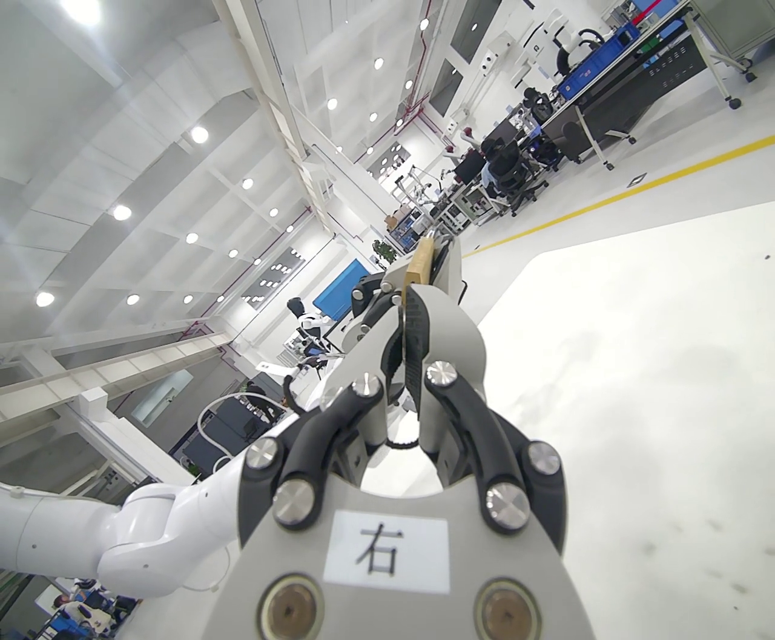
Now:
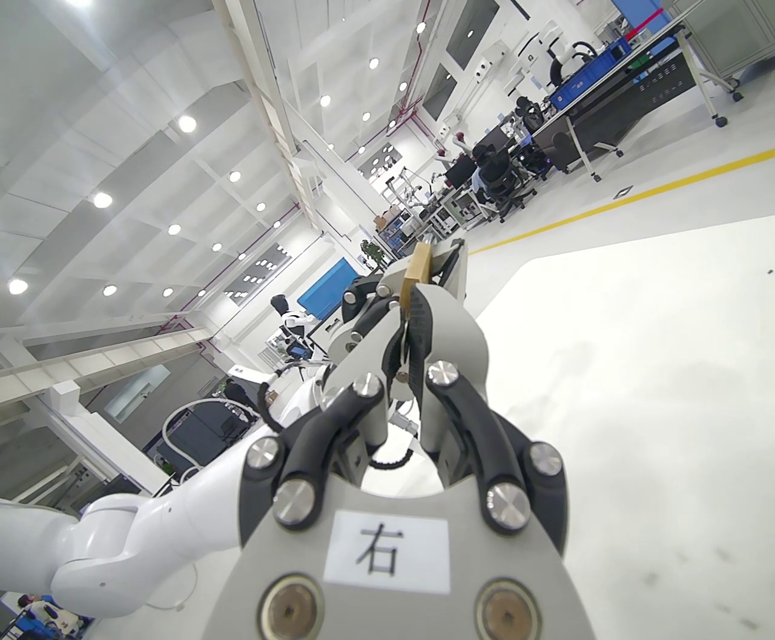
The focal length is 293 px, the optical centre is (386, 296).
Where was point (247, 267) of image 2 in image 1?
[263, 272]
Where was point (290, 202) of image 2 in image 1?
[302, 206]
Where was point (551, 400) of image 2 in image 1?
[558, 388]
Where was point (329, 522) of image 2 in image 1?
on the gripper
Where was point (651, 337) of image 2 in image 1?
[653, 323]
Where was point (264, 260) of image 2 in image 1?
[279, 265]
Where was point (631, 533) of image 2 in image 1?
[632, 508]
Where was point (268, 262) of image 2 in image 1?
[283, 266]
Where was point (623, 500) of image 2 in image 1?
[626, 478]
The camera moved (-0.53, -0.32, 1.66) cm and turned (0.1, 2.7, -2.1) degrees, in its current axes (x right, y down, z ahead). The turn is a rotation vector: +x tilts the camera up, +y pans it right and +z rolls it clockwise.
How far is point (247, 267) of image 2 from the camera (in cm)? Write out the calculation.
In image 1: (263, 272)
Lens distortion: small
With the camera's turn undone = (263, 272) rotated by (-0.1, -2.7, 2.1) degrees = (247, 267)
Disparity in x = 247 - 247 = 0 px, too small to triangulate
Depth ≈ 569.3 cm
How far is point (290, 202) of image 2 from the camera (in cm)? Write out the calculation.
In image 1: (302, 206)
Lens distortion: small
With the camera's turn undone = (302, 206) rotated by (-0.1, -2.7, 2.1) degrees = (290, 202)
Disparity in x = 290 - 290 = 0 px, too small to triangulate
Depth ≈ 578.3 cm
